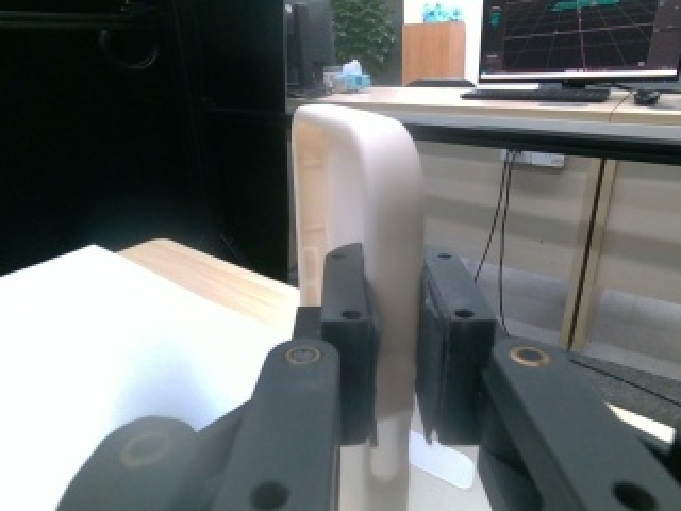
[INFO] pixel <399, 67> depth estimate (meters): 4.62
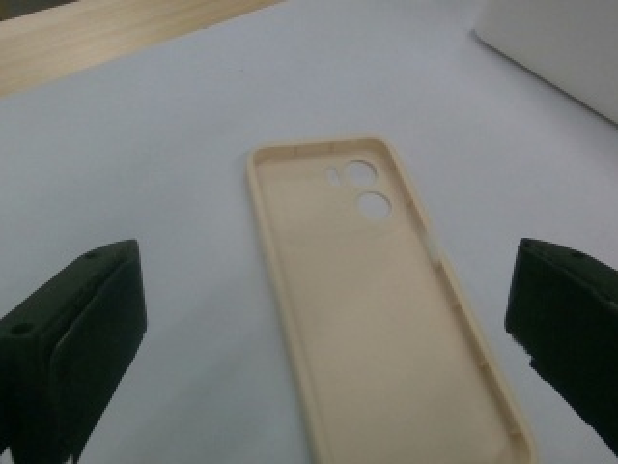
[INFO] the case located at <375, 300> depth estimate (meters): 0.19
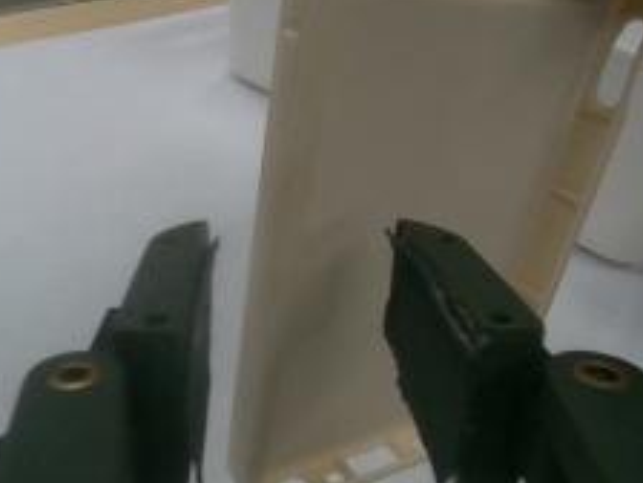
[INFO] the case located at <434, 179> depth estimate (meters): 0.14
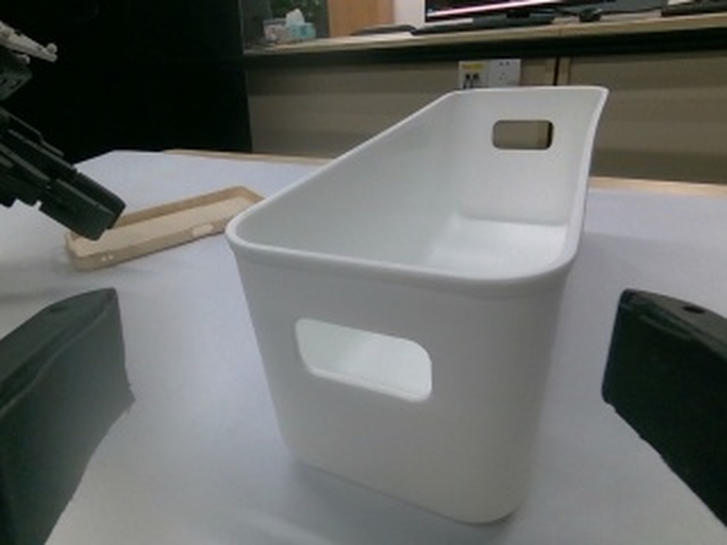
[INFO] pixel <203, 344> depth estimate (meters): 0.26
